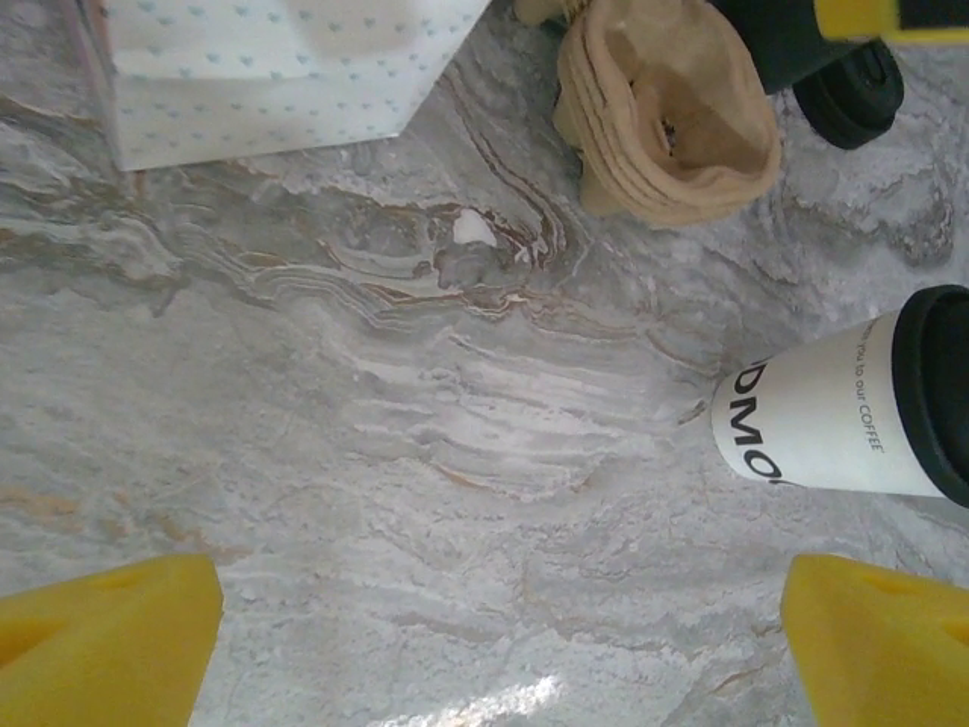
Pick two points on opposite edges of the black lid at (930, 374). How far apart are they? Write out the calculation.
Physical size: about 7.4 cm
Edge pixels: (930, 288), (930, 477)
Size in pixels = 477 - 288 = 189 px
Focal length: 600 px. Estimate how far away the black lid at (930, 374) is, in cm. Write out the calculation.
Depth = focal length * physical size / size in pixels = 600 * 7.4 / 189 = 23.5 cm
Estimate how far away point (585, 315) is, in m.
0.293
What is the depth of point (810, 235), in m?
0.391
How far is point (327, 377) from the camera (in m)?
0.230
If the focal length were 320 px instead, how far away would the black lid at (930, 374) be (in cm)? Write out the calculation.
Depth = focal length * physical size / size in pixels = 320 * 7.4 / 189 = 12.5 cm
